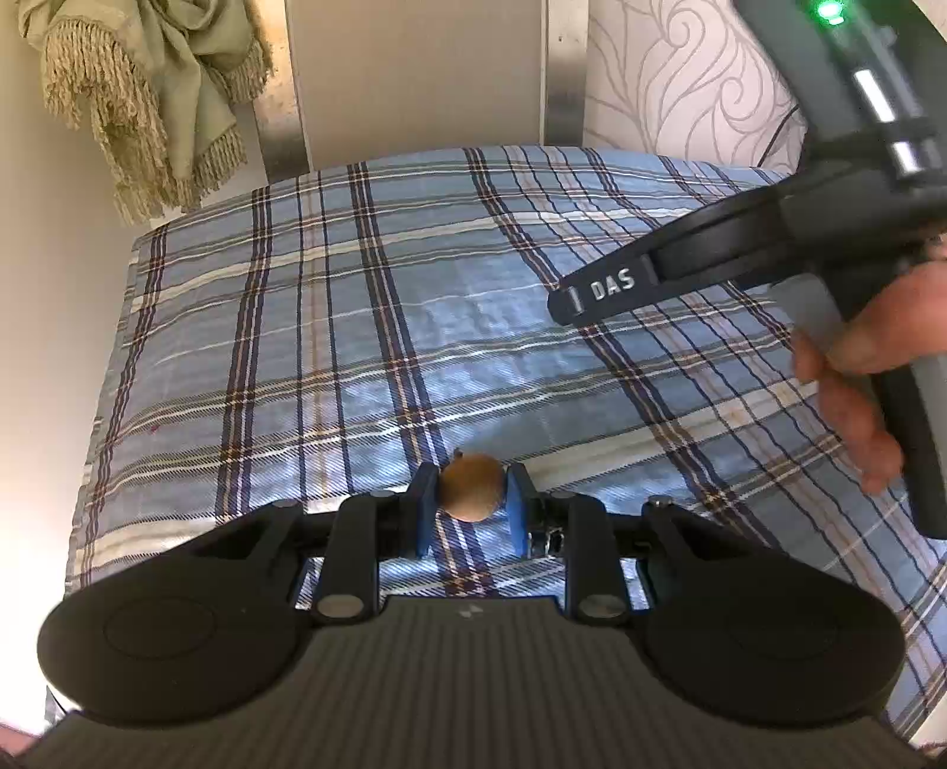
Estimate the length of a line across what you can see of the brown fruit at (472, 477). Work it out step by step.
Actual span ≈ 2.3 cm
Edge pixels: (466, 521), (476, 454)
Apparent span = sqrt((476 - 466)^2 + (521 - 454)^2) = 68 px
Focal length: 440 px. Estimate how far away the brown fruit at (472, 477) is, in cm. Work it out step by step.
Distance = focal length * actual span / apparent span = 440 * 2.3 / 68 = 14.9 cm
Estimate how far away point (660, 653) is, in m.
0.047
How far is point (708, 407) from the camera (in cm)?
19.5
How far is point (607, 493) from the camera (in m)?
0.165
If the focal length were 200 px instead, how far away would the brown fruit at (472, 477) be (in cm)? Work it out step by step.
Distance = focal length * actual span / apparent span = 200 * 2.3 / 68 = 6.8 cm
